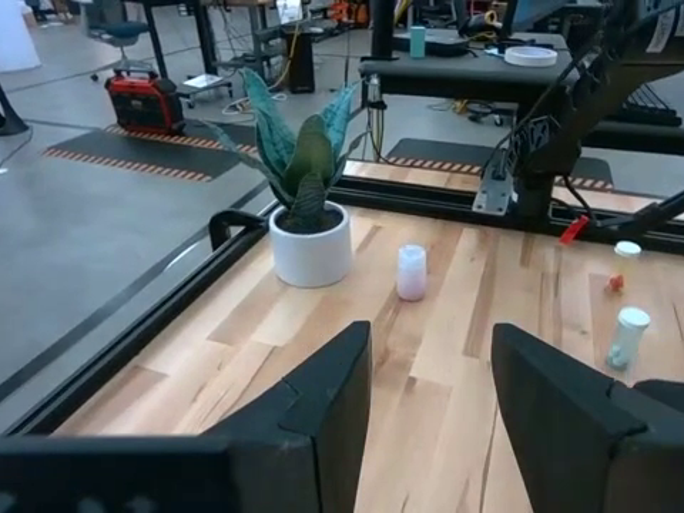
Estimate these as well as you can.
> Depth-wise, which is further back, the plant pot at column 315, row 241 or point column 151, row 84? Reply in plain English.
Point column 151, row 84, I'd say.
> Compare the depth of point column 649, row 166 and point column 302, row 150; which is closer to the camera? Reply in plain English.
Point column 302, row 150 is nearer.
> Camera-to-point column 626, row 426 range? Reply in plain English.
Around 5.6 cm.
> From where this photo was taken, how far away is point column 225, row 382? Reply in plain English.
Estimated at 45.2 cm.
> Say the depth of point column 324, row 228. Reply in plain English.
Depth: 57.0 cm.
